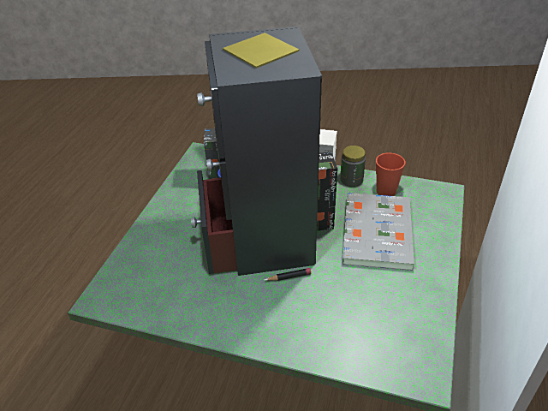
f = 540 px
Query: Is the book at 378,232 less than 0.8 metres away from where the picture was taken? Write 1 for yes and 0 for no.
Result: 0
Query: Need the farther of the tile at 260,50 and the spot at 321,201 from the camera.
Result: The spot at 321,201
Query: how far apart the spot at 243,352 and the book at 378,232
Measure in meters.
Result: About 0.47 metres
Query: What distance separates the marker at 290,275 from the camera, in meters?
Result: About 1.28 metres
